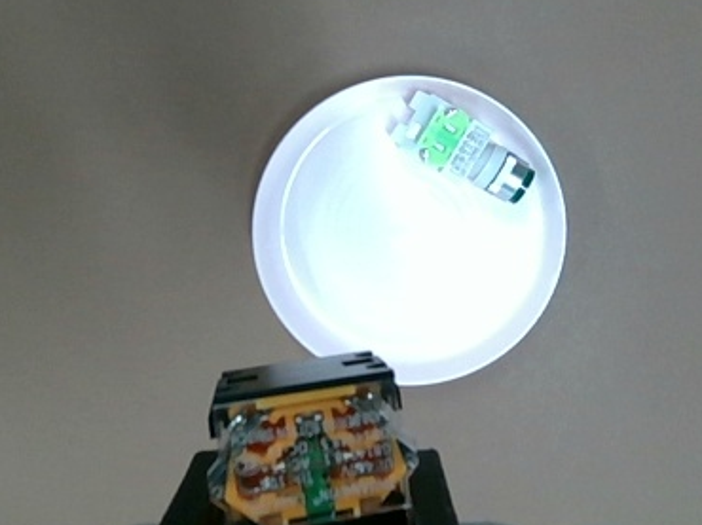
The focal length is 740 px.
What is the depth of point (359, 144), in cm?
43.8
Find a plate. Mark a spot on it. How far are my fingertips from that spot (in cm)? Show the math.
Where the fingertips would meet: at (316, 488), depth ≈ 16.4 cm
Plate: at (387, 256), depth ≈ 44.8 cm
Ahead = object depth - fingertip depth = 44.8 - 16.4 = 28.4 cm
Right of the fingertips ≈ 2.5 cm
Down from the fingertips ≈ -3.8 cm
Total distance = √(ahead² + right² + down²) = √(28.4² + 2.5² + (-3.8)²) = 28.8 cm
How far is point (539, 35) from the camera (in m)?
0.434
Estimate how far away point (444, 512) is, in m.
0.130
